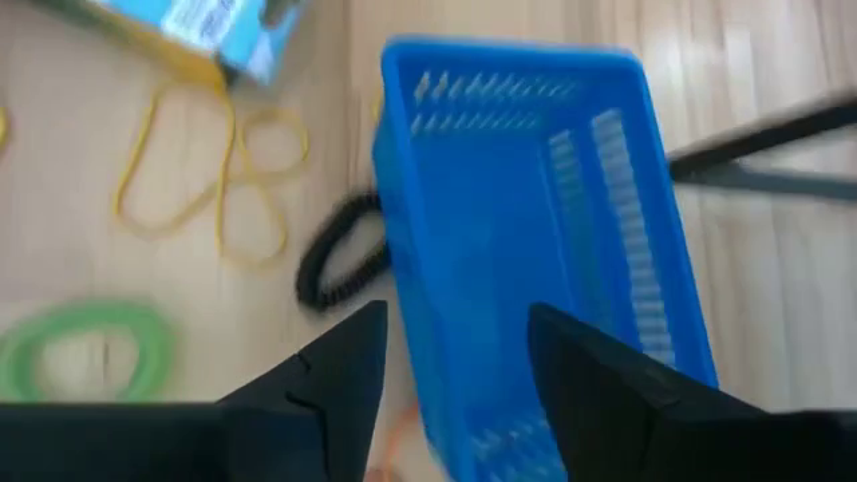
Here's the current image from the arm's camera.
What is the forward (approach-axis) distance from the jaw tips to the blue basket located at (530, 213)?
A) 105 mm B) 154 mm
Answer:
A) 105 mm
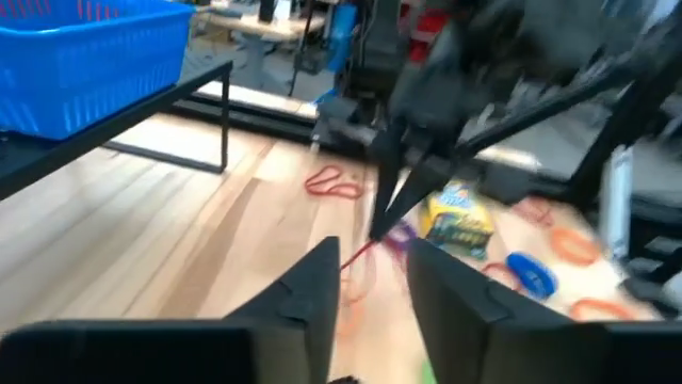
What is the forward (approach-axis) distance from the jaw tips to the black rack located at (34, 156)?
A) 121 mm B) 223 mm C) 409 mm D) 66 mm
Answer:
D) 66 mm
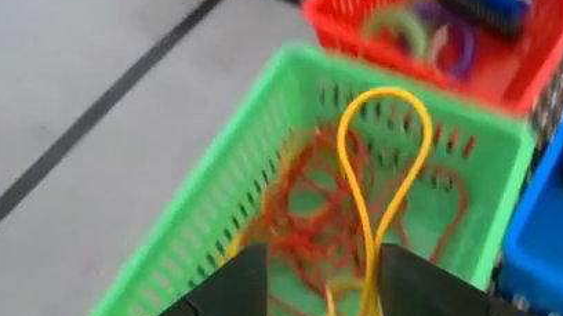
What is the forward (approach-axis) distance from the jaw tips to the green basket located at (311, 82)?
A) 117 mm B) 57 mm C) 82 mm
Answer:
A) 117 mm
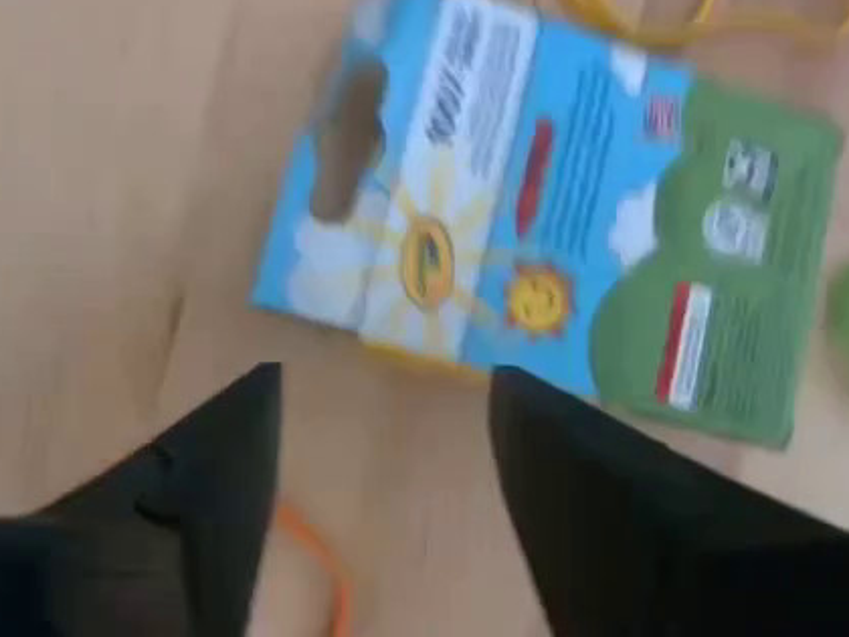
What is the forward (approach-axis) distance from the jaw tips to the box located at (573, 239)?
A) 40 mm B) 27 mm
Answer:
B) 27 mm
